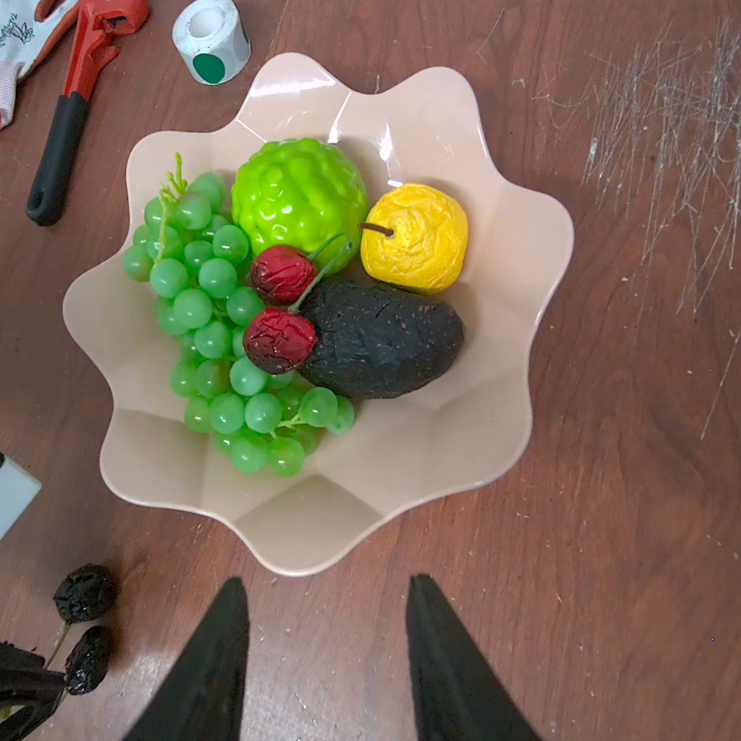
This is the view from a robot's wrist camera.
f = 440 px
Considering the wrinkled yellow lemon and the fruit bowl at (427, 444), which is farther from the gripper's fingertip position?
The wrinkled yellow lemon

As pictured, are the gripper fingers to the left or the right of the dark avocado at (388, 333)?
Left

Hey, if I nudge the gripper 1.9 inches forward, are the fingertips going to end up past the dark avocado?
No

